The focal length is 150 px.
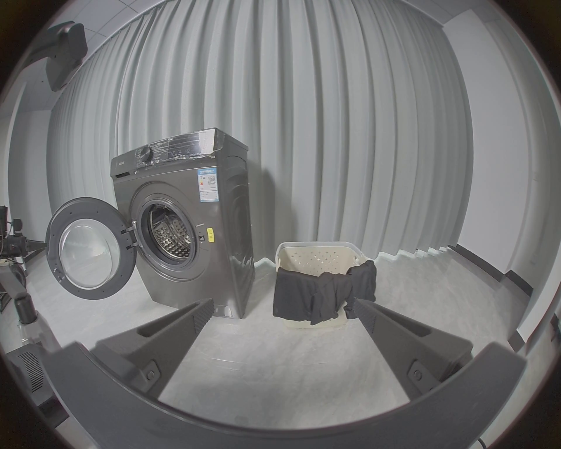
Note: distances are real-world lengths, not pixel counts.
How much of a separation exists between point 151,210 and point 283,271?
2.104ft

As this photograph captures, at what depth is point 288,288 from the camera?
0.53 m

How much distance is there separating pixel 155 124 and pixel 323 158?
4.329 ft

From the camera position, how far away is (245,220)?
764mm

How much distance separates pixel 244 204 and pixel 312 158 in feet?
1.73

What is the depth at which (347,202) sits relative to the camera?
41.93 inches

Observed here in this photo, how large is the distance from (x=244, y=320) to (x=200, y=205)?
598 millimetres

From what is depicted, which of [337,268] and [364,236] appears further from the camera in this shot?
[364,236]

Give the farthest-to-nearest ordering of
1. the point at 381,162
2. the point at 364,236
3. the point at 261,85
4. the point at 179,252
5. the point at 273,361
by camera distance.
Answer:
1. the point at 364,236
2. the point at 381,162
3. the point at 261,85
4. the point at 179,252
5. the point at 273,361

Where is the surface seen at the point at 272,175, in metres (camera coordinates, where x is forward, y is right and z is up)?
(0.962, -0.054, 0.317)

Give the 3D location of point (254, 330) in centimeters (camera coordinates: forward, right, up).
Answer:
(63.3, -12.8, -50.7)

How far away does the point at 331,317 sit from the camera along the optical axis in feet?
1.58

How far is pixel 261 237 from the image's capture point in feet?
3.76

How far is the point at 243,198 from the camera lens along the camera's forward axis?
0.74m

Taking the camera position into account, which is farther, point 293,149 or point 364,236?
point 364,236

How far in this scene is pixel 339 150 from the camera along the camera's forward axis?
0.89m

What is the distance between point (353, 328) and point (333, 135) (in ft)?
3.69

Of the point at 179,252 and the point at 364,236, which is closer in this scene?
the point at 179,252

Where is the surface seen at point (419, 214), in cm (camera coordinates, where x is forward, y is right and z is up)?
(104.9, 121.7, 8.2)

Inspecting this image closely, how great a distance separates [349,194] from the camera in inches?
41.14

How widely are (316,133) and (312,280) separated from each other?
84.4 centimetres

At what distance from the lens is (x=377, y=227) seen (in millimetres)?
1077

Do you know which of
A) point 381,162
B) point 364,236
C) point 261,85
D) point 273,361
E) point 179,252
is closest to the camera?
point 273,361
